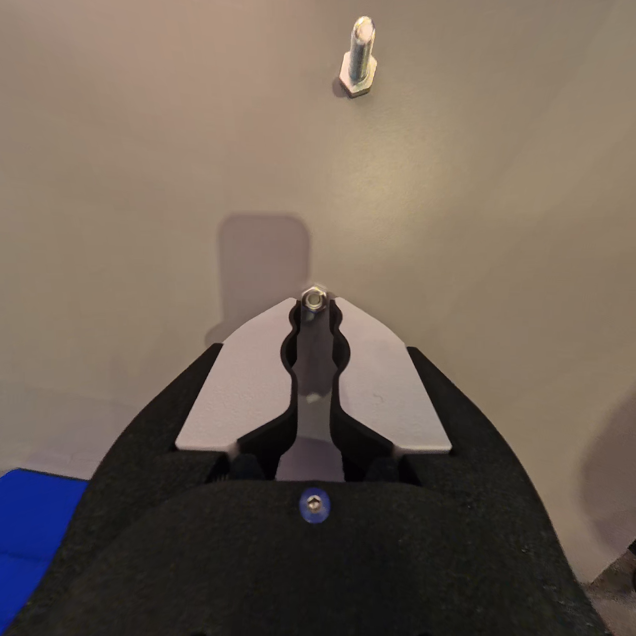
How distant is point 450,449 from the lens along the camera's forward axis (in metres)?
0.064

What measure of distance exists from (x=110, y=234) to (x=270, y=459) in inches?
5.67

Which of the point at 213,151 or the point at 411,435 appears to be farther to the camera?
the point at 213,151

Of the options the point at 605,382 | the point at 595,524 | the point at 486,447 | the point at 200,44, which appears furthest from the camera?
the point at 595,524

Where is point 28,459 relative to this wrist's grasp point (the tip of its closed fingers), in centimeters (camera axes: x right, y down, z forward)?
(-21.2, 11.2, 5.2)

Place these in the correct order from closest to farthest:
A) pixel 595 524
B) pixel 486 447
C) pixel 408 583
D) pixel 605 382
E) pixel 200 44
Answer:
pixel 408 583, pixel 486 447, pixel 200 44, pixel 605 382, pixel 595 524

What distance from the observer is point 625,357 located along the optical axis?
160 mm

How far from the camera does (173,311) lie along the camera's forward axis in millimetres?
155

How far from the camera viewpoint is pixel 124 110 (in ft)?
0.399

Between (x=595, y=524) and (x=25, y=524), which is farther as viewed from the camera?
(x=595, y=524)

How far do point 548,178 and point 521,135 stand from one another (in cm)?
2.4

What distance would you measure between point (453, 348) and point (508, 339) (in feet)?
0.104

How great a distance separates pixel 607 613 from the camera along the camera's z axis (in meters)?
0.938

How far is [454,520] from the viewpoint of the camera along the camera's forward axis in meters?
0.048

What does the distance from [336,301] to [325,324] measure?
3.6cm

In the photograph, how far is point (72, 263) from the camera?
5.75 inches

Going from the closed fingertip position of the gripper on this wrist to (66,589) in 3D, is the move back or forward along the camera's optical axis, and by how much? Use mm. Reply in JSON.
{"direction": "back", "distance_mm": 102}

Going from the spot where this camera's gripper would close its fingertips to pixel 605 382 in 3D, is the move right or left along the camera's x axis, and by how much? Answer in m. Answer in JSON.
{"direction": "right", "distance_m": 0.179}

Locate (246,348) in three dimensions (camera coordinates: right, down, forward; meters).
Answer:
(-0.025, 0.011, 0.093)

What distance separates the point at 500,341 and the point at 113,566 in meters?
0.184

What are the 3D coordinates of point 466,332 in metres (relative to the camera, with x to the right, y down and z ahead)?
(0.087, 0.008, 0.156)

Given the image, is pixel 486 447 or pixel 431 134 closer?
pixel 486 447

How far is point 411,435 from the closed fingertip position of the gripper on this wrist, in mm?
90

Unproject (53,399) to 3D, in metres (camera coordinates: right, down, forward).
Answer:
(-0.176, 0.055, 0.177)

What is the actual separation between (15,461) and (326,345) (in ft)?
0.813

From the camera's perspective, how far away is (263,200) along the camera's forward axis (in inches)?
5.27

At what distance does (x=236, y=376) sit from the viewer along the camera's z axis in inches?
3.21
